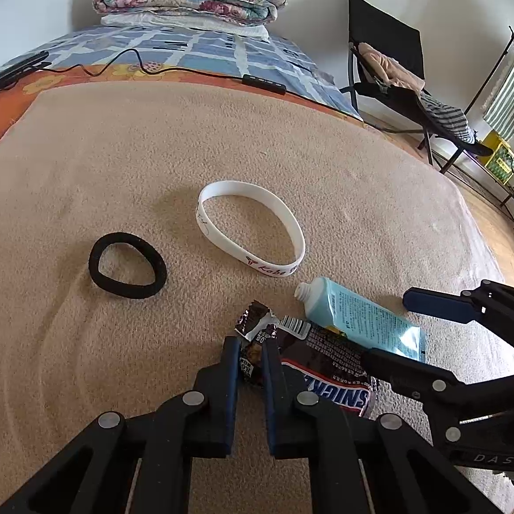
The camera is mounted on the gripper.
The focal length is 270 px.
* **the white wristband near (251, 234) width across (millimetres):** 72
* **nearer to lens (the white wristband near (251, 234) / the tan blanket near (26, 351)):** tan blanket
